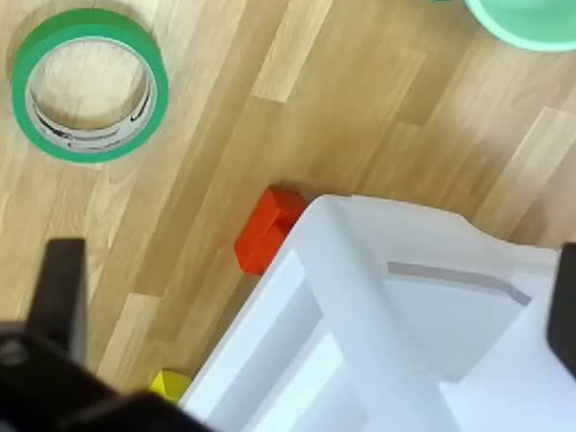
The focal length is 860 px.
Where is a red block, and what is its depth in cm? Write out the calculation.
Location: (280, 204)
Edges: (240, 269), (290, 191)
Apparent span = sqrt((290 - 240)^2 + (269 - 191)^2) = 93 px
Physical span: about 7.1 cm
Depth = focal length * physical span / apparent span = 860 * 7.1 / 93 = 65.7 cm
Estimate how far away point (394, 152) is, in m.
0.64
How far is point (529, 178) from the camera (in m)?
0.67
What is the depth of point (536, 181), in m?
0.67
